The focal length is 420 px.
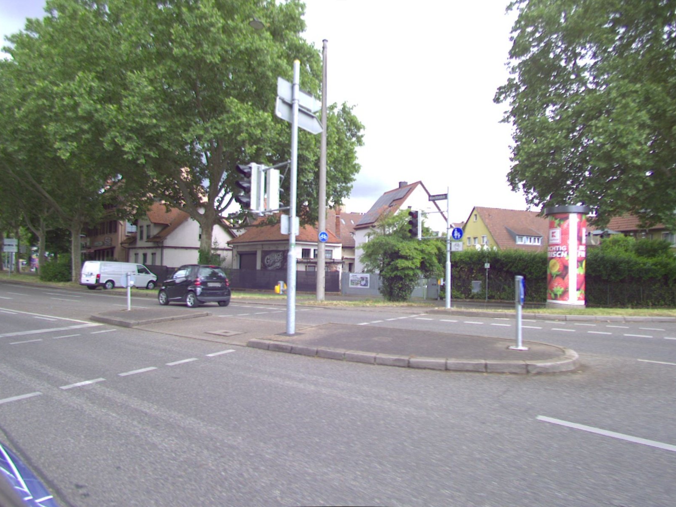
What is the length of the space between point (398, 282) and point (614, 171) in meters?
10.5

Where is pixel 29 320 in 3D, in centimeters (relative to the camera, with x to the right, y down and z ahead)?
(-856, 181, 1183)

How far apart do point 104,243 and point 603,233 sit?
4501 centimetres

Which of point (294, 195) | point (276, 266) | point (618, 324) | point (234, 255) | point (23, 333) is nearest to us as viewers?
point (294, 195)

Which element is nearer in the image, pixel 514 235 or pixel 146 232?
pixel 146 232

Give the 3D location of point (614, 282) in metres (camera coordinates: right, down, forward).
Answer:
(18.56, 1.92, 28.02)

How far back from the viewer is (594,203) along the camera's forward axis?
1697 cm

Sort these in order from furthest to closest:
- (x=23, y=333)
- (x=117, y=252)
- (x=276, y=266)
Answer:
1. (x=117, y=252)
2. (x=276, y=266)
3. (x=23, y=333)

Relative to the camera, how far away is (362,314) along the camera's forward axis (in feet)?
43.7

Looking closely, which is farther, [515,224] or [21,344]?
[515,224]

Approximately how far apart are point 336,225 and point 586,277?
142 feet

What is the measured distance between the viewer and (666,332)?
930 cm

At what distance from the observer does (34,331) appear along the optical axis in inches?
377

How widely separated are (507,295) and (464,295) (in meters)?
2.84

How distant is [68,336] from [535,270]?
26332mm

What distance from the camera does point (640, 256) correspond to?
32159 millimetres

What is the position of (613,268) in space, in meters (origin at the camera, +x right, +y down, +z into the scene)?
(17.98, 0.95, 27.25)

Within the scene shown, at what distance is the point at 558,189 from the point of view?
20396 mm

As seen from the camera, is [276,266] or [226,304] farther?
[276,266]

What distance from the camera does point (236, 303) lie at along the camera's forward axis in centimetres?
1499

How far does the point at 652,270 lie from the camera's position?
2682 cm

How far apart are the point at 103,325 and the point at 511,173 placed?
24.2 m

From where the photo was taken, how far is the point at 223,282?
1464 cm
